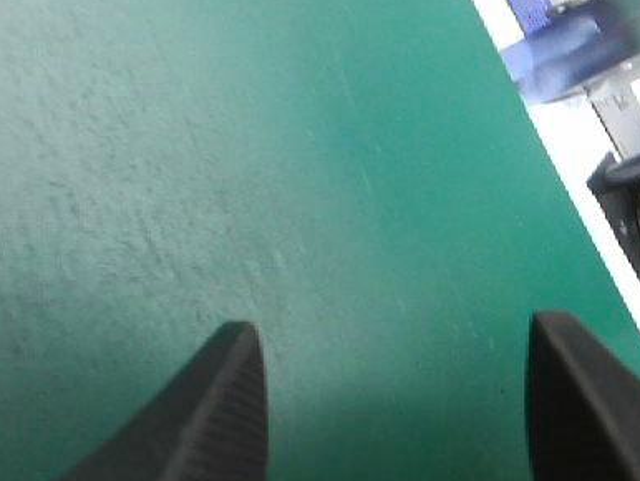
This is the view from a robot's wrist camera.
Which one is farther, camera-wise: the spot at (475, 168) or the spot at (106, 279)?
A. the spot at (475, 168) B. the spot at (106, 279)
A. the spot at (475, 168)
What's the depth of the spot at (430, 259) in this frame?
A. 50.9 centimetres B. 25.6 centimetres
A. 50.9 centimetres
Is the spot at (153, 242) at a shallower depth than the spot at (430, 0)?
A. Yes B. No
A. Yes
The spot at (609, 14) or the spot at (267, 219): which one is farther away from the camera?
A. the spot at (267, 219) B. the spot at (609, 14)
B. the spot at (609, 14)
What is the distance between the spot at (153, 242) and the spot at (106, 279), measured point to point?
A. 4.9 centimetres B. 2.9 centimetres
B. 2.9 centimetres
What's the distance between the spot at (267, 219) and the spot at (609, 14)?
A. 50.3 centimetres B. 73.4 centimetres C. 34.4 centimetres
B. 73.4 centimetres
